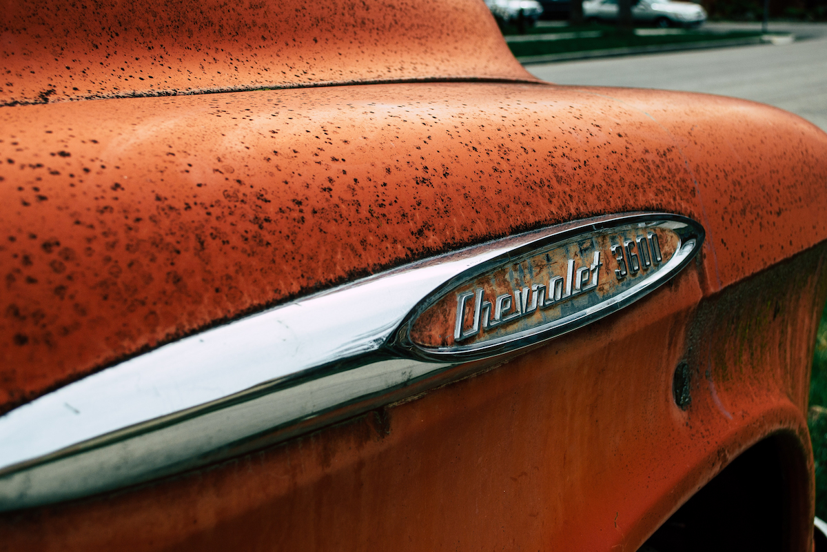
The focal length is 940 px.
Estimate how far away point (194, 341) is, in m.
0.61
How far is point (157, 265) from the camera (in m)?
0.61
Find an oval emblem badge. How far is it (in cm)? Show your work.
Location: (550, 286)
Opposite edges: (398, 343), (701, 228)
Span in pixels = √((701 - 398)² + (343 - 228)²) = 324 px
Physical span ≈ 22.0 cm
Depth = focal length × physical span / span in pixels = 940 × 22.0 / 324 = 63.8 cm
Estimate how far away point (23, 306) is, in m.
0.61
